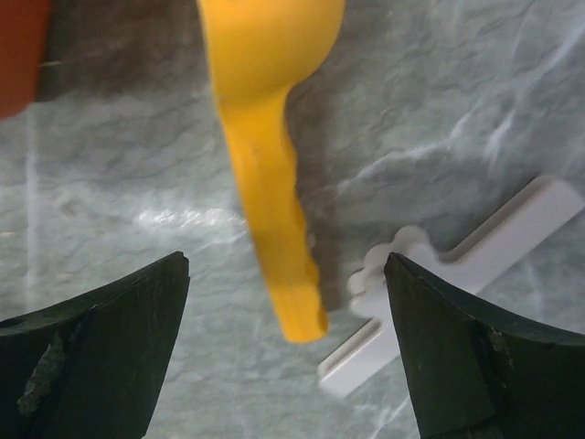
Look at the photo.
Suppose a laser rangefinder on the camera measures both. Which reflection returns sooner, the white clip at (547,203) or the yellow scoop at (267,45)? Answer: The yellow scoop
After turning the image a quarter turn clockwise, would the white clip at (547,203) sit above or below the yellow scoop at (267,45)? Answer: Below
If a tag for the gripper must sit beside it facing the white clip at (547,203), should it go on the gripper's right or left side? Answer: Right
